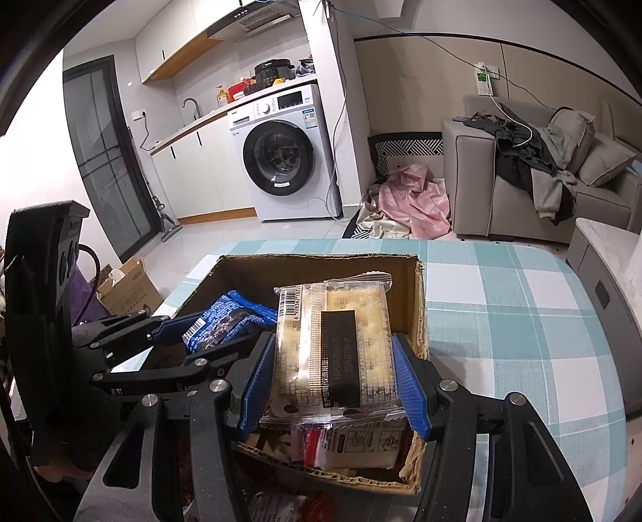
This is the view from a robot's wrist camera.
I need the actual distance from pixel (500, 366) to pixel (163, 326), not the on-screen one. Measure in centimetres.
29.1 centimetres
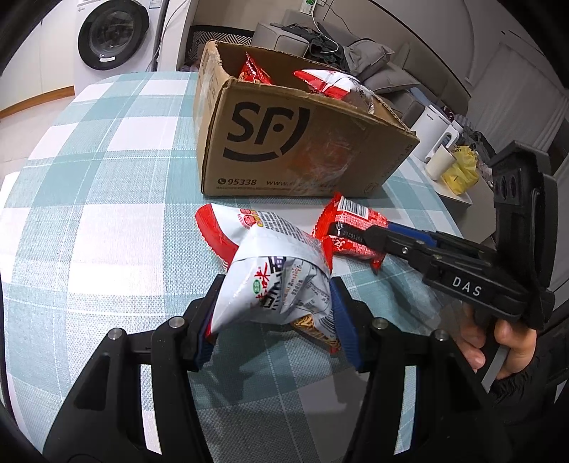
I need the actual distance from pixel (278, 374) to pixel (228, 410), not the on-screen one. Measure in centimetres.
4.1 centimetres
